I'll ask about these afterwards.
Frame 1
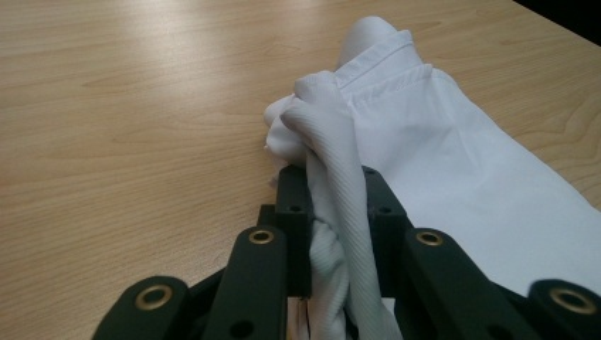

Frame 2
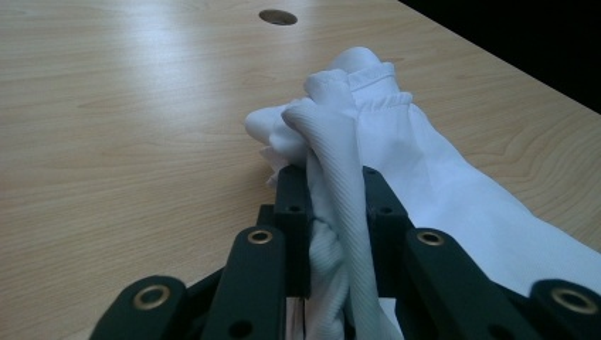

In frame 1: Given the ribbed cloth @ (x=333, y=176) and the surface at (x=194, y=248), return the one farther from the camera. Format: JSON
{"value": "surface at (x=194, y=248)"}
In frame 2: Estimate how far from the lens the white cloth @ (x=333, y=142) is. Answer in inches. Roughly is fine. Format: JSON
{"value_in": 3}
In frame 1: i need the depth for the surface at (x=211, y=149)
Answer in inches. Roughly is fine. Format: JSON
{"value_in": 7}
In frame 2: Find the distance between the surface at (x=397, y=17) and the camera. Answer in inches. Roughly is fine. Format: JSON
{"value_in": 18}
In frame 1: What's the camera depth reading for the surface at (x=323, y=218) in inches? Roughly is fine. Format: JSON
{"value_in": 3}
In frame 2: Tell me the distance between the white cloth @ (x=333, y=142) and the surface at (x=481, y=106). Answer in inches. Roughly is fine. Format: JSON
{"value_in": 11}
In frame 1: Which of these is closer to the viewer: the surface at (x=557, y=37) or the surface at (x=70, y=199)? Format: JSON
{"value": "surface at (x=70, y=199)"}
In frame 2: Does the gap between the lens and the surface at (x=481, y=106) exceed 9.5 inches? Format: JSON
{"value": true}
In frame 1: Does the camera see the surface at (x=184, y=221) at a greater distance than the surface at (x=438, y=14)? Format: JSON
{"value": false}
